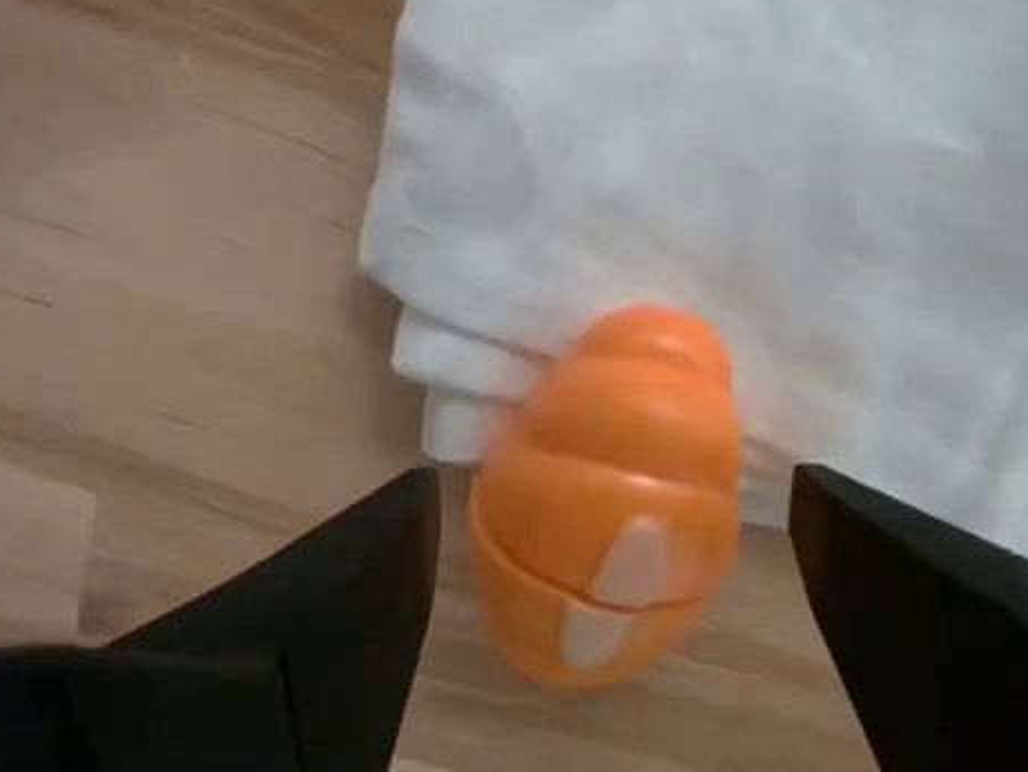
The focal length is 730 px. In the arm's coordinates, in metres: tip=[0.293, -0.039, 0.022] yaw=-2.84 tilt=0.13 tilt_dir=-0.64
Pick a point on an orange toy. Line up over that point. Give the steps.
Orange toy: pixel (603, 516)
Spot straight below the gripper: (626, 494)
Gap right in the picture ≈ -0.004 m
Gap up in the picture ≈ -0.002 m
Picture right, in the arm's axes = (cos(yaw), sin(yaw)) = (cos(-2.84), sin(-2.84)) = (-0.955, -0.297)
Picture up, in the arm's axes = (-sin(yaw), cos(yaw)) = (0.297, -0.955)
Move = gap right * picture right + gap up * picture up = -0.004 * (-0.955, -0.297) + (-0.002) * (0.297, -0.955) = (0.003, 0.003) m
Goal = tip + move = (0.293, -0.039) + (0.003, 0.003) = (0.296, -0.036) m
Distance to move = sqrt(0.003^2 + 0.003^2) = 0.004 m
Lined up before moving (within 0.02 m)? 0.004 < 0.02, so yes
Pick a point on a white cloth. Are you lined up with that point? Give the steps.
White cloth: pixel (841, 157)
Spot straight below the gripper: (626, 494)
Gap right in the picture ≈ 0.033 m
Gap up in the picture ≈ 0.049 m
Picture right, in the arm's axes = (cos(yaw), sin(yaw)) = (cos(-2.84), sin(-2.84)) = (-0.955, -0.297)
Picture up, in the arm's axes = (-sin(yaw), cos(yaw)) = (0.297, -0.955)
Move = gap right * picture right + gap up * picture up = 0.033 * (-0.955, -0.297) + 0.049 * (0.297, -0.955) = (-0.017, -0.057) m
Goal = tip + move = (0.293, -0.039) + (-0.017, -0.057) = (0.276, -0.096) m
Distance to move = sqrt((-0.017)^2 + (-0.057)^2) = 0.059 m
Lined up (within 0.02 m)? 0.059 >= 0.02, so no
